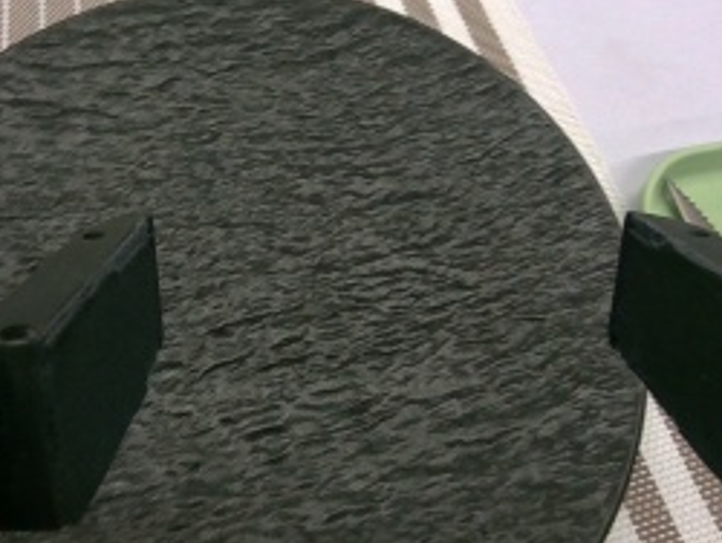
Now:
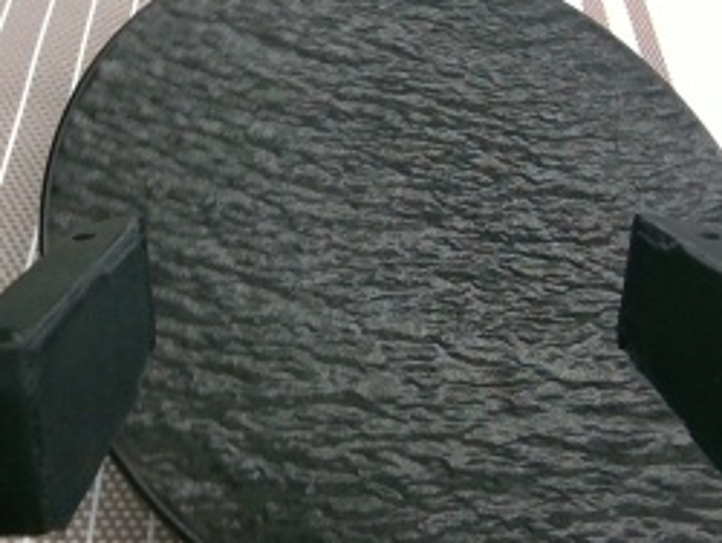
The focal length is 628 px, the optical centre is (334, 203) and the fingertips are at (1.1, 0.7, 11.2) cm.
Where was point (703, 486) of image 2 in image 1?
[572, 475]
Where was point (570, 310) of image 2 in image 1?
[419, 322]
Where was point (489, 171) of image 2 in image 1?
[314, 199]
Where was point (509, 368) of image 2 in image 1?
[361, 403]
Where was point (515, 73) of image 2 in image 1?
[326, 87]
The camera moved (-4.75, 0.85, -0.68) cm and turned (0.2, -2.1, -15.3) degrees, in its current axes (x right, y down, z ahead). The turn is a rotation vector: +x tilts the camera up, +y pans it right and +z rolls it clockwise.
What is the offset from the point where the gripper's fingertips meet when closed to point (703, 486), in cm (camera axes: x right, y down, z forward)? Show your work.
In image 1: (572, 475)
Lens distortion: small
With the camera's turn undone = (572, 475) rotated by (-0.2, 2.1, 15.3) degrees = (517, 538)
Shift in x = 517 - 703 = -186 px
Pixels from centre = 517 - 334 = 183 px
Depth = (focal length × move right - pixels from centre × move ahead) / shift = (628 × (-4.75) - 183 × (-0.68)) / (-186) = (-2983 - (-124.44)) / (-186) = -2858.56 / (-186) = 15.4 cm
Right of the camera ≈ 9.2 cm
Down from the camera ≈ 7.0 cm
From the fingertips = (right, down, depth) - fingertips = (9.2, 7.0, 15.4) - (1.1, 0.7, 11.2) = (8.1, 6.3, 4.2) cm
Between the fingers? no
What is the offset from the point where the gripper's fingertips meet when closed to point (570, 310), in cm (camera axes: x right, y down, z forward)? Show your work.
In image 1: (419, 322)
Lens distortion: small
With the camera's turn undone = (419, 322) rotated by (-0.2, 2.1, 15.3) degrees = (407, 346)
Shift in x = 407 - 570 = -163 px
Pixels from centre = 407 - 334 = 73 px
Depth = (focal length × move right - pixels from centre × move ahead) / shift = (628 × (-4.75) - 73 × (-0.68)) / (-163) = (-2983 - (-49.64)) / (-163) = -2933.36 / (-163) = 18.0 cm
Right of the camera = (x - centre x) × depth / focal length = (570 - 334) × 18.0 / 628 = 6.8 cm
Down from the camera = (y - centre y) × depth / focal length = (310 - 203) × 18.0 / 628 = 3.1 cm
From the fingertips = (right, down, depth) - fingertips = (6.8, 3.1, 18.0) - (1.1, 0.7, 11.2) = (5.7, 2.4, 6.8) cm
Between the fingers? no
